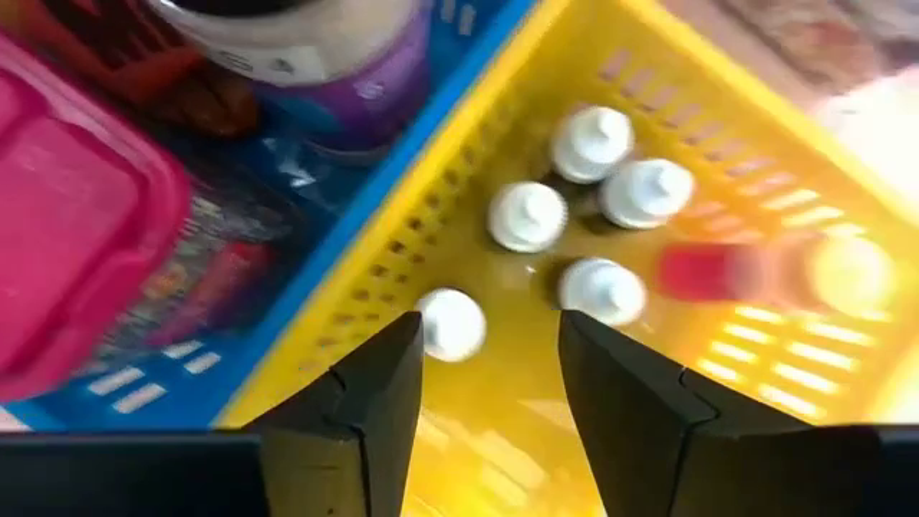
The side of the image the blue tray seen at [170, 392] must move toward to reach the yellow tray seen at [608, 52] is the right.
The blue tray seen at [170, 392] is the target; the vertical direction the yellow tray seen at [608, 52] needs to travel in the image is down.
